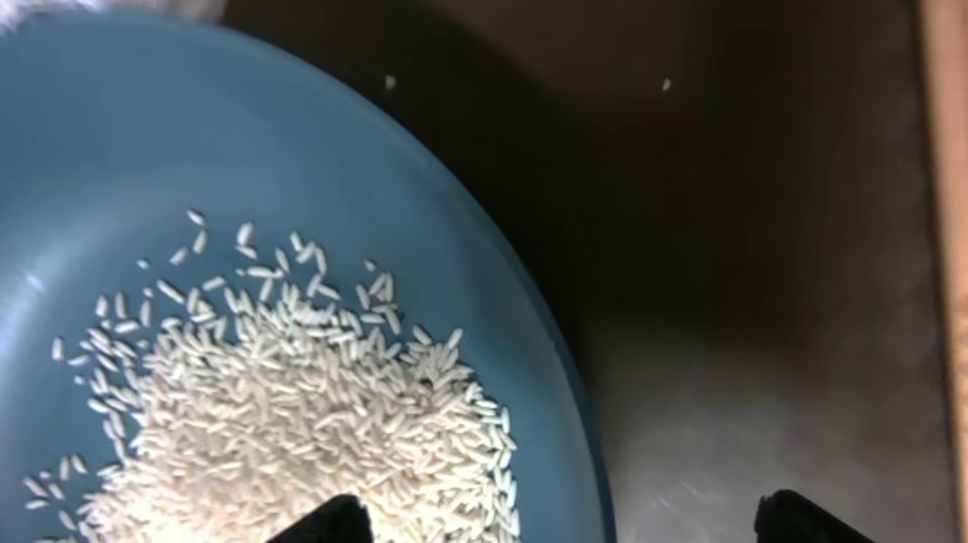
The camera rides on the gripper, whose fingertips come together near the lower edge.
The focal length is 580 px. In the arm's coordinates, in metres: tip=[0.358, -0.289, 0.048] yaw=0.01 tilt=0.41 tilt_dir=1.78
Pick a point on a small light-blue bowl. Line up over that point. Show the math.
Small light-blue bowl: pixel (157, 116)
Spot straight below the gripper: (561, 488)
Offset right in the picture ≈ -0.087 m
Offset up in the picture ≈ 0.076 m
Picture right, in the arm's axes = (cos(yaw), sin(yaw)) = (cos(0.01), sin(0.01)) = (1.000, 0.010)
Picture up, in the arm's axes = (-sin(yaw), cos(yaw)) = (-0.010, 1.000)
Move = offset right × picture right + offset up × picture up = -0.087 × (1.000, 0.010) + 0.076 × (-0.010, 1.000) = (-0.088, 0.075) m
Target = tip + move = (0.358, -0.289) + (-0.088, 0.075) = (0.270, -0.214) m
Length of the move = √((-0.088)² + 0.075²) = 0.116 m
Lined up before the move (within 0.02 m)? 0.116 ≥ 0.02, so no
